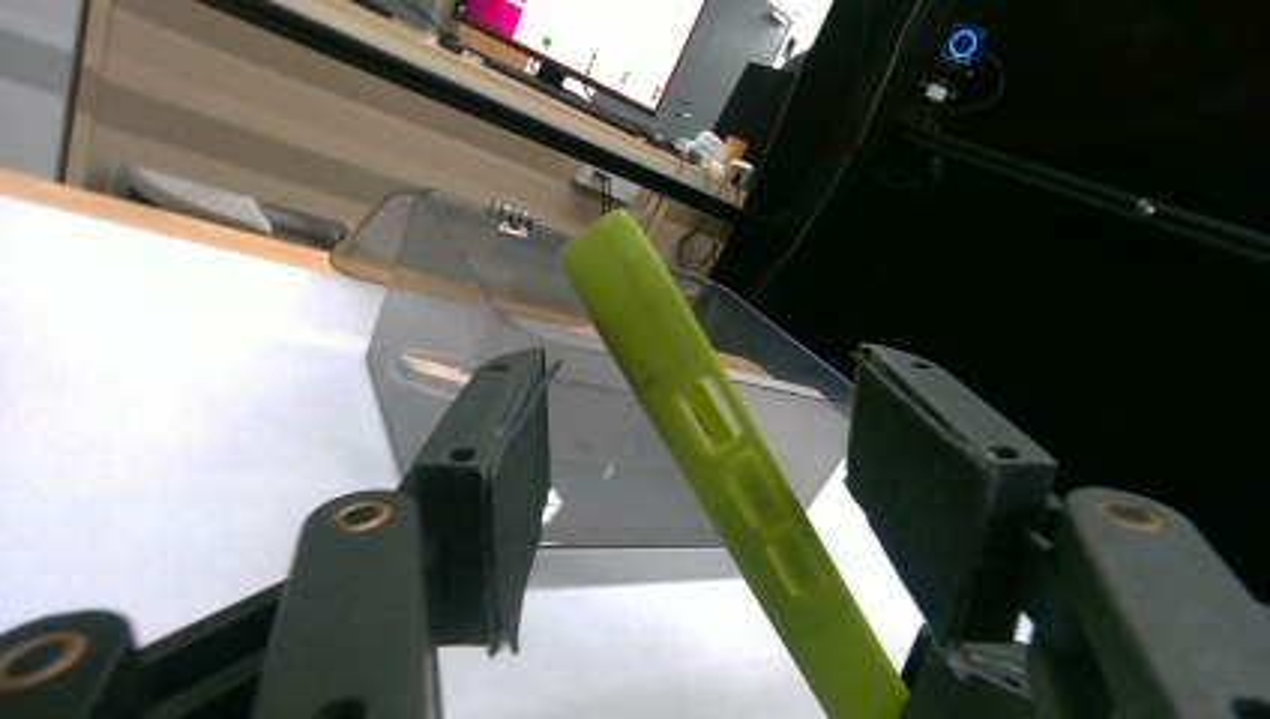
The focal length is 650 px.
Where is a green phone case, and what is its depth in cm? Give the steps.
Position in the image: (651, 331)
Edge pixels: (699, 497), (768, 455)
Span in pixels = √((768 - 699)² + (497 - 455)²) = 81 px
Physical span ≈ 1.3 cm
Depth = focal length · physical span / span in pixels = 650 · 1.3 / 81 = 10.4 cm
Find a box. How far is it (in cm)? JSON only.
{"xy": [483, 304], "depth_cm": 23.5}
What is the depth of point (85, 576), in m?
0.184
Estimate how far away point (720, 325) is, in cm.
45.8
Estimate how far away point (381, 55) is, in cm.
100.9
